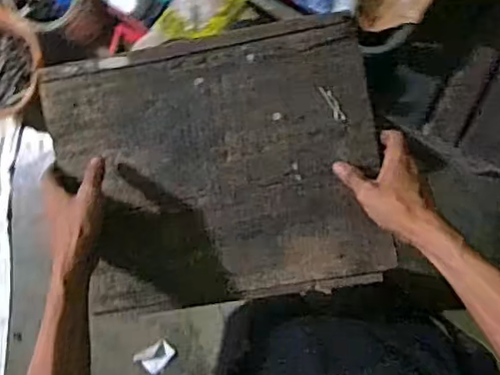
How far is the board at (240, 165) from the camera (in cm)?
64.8
